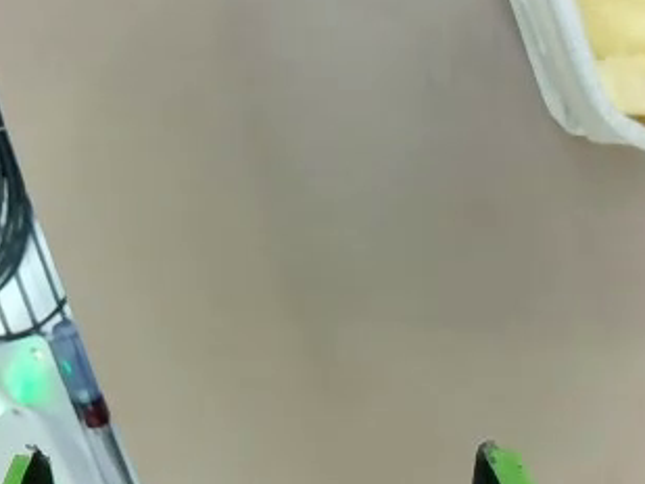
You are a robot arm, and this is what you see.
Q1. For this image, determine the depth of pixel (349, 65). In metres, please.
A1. From the lens, pixel (349, 65) is about 0.366m away.

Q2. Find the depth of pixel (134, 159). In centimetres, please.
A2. The z-distance from the camera to pixel (134, 159) is 39.5cm.

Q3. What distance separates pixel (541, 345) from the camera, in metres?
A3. Pixel (541, 345) has a depth from the camera of 0.379m.

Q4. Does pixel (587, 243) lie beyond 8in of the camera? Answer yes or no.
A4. Yes

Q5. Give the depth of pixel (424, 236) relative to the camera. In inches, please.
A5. Seen from the camera, pixel (424, 236) lies at a depth of 14.9in.

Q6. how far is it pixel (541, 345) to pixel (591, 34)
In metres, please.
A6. The Euclidean distance from pixel (541, 345) to pixel (591, 34) measures 0.169m.

